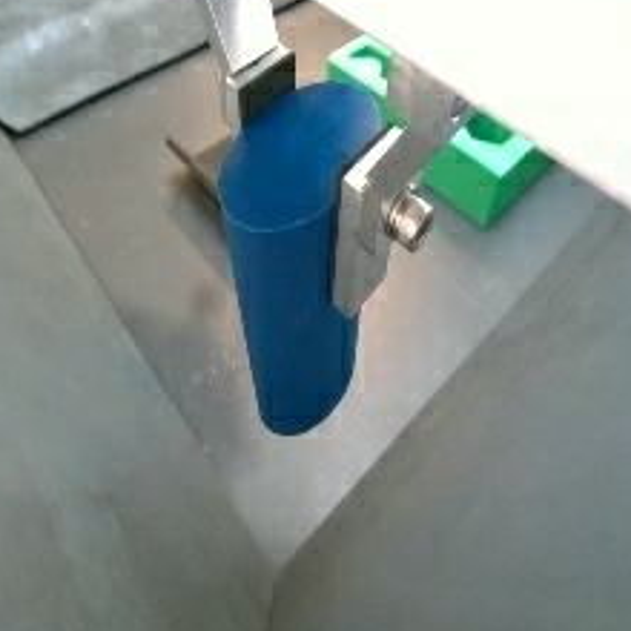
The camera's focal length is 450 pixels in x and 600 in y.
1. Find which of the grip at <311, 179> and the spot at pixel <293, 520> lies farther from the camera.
spot at pixel <293, 520>
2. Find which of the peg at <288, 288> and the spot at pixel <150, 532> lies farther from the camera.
spot at pixel <150, 532>
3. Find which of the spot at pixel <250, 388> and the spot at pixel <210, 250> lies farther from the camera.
spot at pixel <210, 250>
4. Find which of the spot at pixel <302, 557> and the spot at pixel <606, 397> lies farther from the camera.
spot at pixel <302, 557>
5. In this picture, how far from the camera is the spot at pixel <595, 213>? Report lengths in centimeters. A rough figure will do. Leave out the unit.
47
